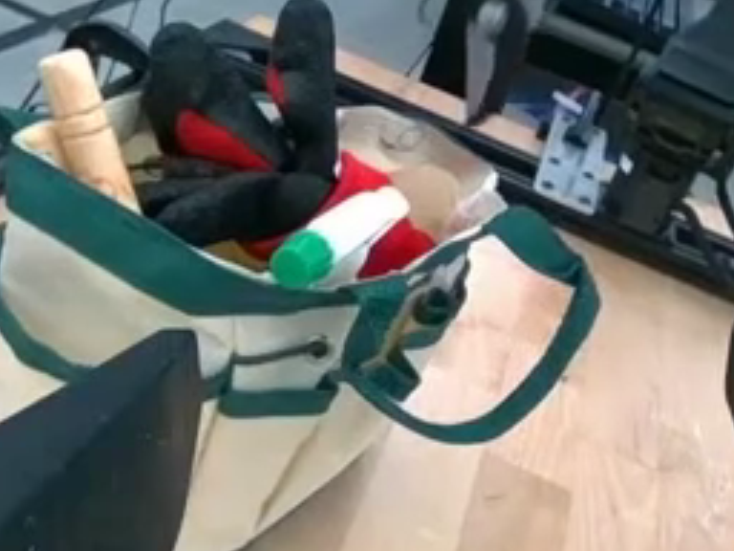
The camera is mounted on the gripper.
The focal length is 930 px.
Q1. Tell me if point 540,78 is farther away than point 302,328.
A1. Yep.

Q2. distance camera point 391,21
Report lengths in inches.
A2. 138.2 inches.

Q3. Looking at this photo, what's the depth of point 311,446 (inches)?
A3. 12.9 inches.

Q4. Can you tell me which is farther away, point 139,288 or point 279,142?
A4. Point 279,142.

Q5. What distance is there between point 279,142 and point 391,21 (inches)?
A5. 131.5 inches.

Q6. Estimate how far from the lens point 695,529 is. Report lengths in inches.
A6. 18.7 inches.

